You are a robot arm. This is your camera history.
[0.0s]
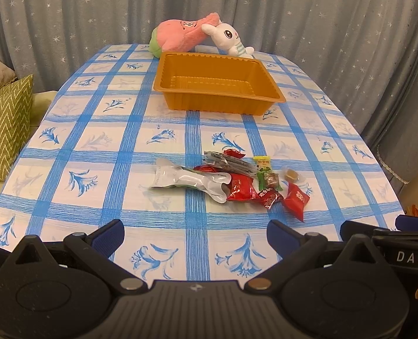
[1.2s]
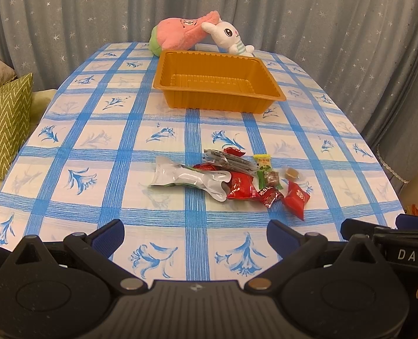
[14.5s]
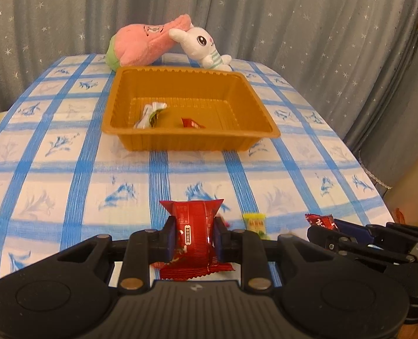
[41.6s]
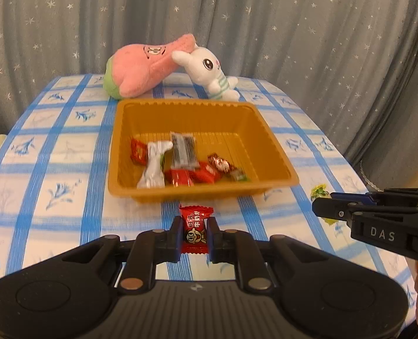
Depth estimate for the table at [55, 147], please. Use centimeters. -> Around 33.8 centimetres.
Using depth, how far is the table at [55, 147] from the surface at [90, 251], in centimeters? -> Straight line: 36.2 centimetres.
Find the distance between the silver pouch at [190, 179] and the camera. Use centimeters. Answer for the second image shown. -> Roughly 30.0 centimetres from the viewpoint.
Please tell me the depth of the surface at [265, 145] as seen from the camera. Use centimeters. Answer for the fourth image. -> 38.2 centimetres from the camera.
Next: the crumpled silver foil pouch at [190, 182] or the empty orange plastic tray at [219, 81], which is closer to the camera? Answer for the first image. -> Going with the crumpled silver foil pouch.
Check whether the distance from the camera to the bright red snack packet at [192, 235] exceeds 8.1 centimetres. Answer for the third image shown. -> Yes
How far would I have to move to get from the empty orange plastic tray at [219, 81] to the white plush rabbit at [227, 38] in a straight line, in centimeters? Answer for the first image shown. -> Estimated: 16.6 centimetres.
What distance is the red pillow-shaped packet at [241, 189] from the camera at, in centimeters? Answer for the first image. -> The red pillow-shaped packet at [241, 189] sits about 28.8 centimetres away.
